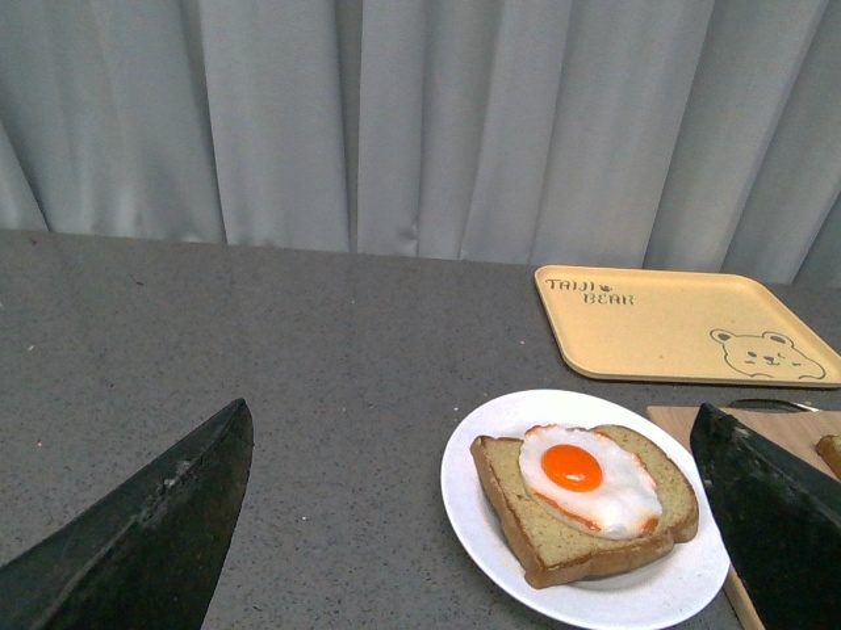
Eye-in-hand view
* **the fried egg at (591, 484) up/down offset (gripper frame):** 7.6 in down
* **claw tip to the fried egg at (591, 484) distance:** 10.7 in
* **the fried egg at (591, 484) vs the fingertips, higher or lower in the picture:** lower
